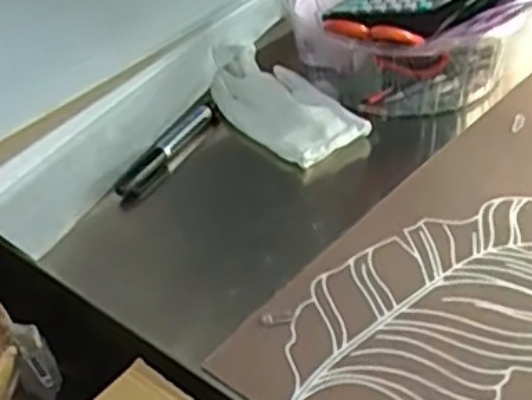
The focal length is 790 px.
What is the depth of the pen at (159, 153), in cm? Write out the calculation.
Edges: (120, 197), (212, 111)
Physical span across the view ≈ 10.7 cm
Apparent span = √((212 − 120)² + (197 − 111)²) = 126 px
Distance = focal length × physical span ÷ apparent span = 790 × 10.7 ÷ 126 = 67.1 cm
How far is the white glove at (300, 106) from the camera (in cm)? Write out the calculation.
Edges: (212, 49), (353, 141)
Physical span across the view ≈ 15.3 cm
Apparent span = √((353 − 212)² + (141 − 49)²) = 168 px
Distance = focal length × physical span ÷ apparent span = 790 × 15.3 ÷ 168 = 71.9 cm
